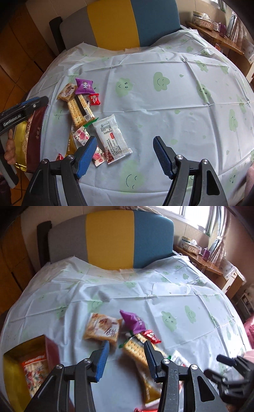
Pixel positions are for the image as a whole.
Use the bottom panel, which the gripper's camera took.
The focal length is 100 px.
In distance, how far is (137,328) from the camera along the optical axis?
203mm

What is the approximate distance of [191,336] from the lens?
0.23 m

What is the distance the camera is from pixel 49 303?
27.0 cm

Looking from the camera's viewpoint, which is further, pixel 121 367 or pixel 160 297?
pixel 160 297

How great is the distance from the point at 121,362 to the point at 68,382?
0.445 feet

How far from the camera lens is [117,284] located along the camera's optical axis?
1.070 ft

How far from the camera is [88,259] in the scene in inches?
25.29

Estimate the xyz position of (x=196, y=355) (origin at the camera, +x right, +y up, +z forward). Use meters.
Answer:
(0.190, -0.104, 0.198)

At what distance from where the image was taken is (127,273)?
2.260 ft

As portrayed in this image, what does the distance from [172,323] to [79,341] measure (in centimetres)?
24.6

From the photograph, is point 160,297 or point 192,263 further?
point 192,263

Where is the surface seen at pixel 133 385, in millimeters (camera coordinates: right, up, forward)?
(16, -137, 160)

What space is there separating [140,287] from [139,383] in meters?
0.29

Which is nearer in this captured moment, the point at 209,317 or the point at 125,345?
the point at 125,345

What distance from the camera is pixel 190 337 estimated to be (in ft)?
0.75

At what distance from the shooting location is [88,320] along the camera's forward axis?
23.1 cm

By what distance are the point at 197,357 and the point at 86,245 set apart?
0.90 meters
